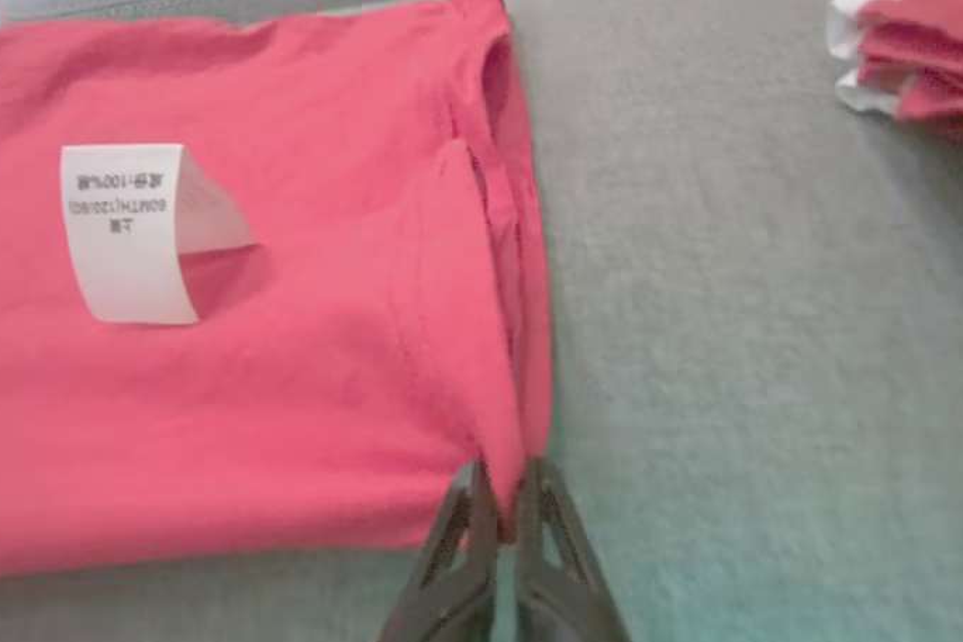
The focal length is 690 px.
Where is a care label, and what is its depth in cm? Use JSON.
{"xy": [138, 233], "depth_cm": 13.0}
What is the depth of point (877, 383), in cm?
13.6
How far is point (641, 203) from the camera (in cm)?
17.3
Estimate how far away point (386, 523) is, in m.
0.117
